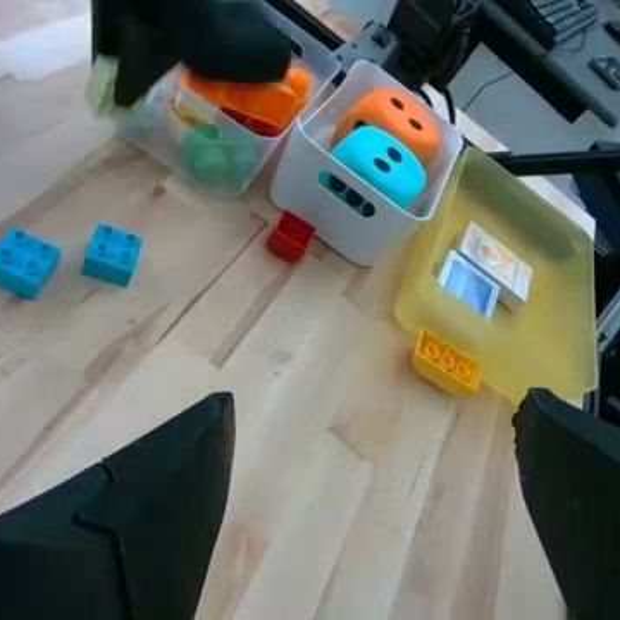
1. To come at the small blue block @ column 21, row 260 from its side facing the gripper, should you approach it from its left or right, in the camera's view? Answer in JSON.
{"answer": "right"}
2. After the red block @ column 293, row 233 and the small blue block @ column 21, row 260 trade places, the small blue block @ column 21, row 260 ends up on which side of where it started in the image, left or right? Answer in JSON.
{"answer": "right"}
